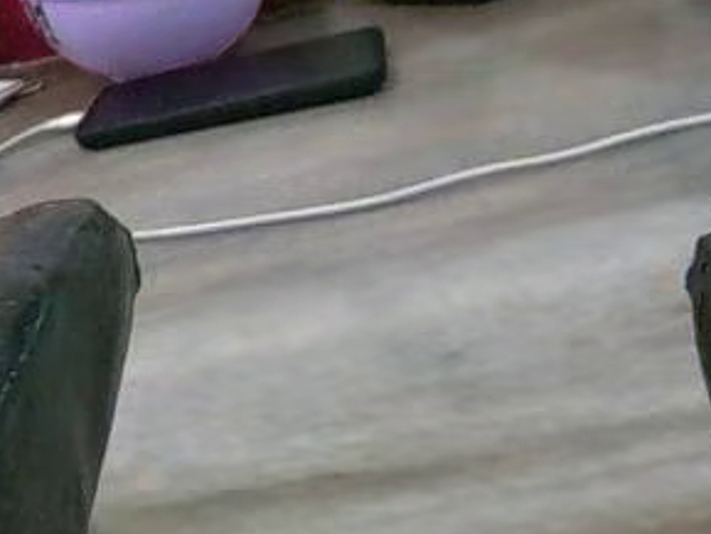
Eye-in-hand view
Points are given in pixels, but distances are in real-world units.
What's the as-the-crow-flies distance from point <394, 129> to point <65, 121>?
182 mm
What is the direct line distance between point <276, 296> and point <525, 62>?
194 mm
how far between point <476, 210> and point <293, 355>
90 mm
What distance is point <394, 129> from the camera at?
412 mm
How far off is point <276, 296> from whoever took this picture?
313 mm
